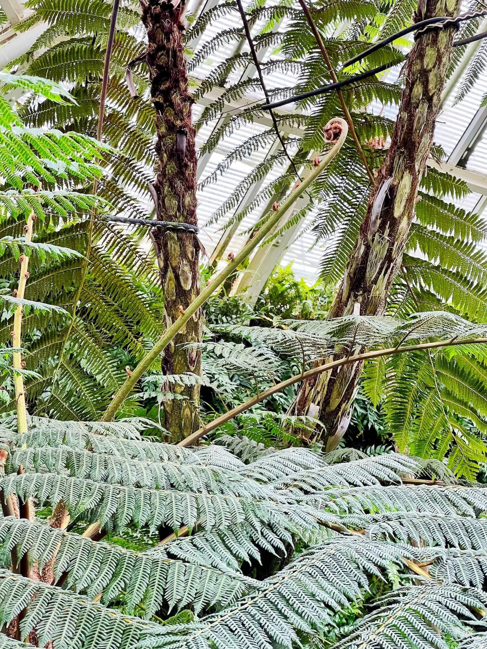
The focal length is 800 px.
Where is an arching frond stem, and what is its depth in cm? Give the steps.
Location: (220, 279)
Endpoints: (104, 419), (345, 123)
Apparent size = sqrt((345 - 104)^2 + (419 - 123)^2) = 382 px
Physical size: about 125.0 cm
Depth = focal length * physical size / apparent size = 800 * 125.0 / 382 = 261.8 cm
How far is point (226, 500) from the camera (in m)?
2.173
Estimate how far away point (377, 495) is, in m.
2.361
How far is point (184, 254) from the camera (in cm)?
319.3
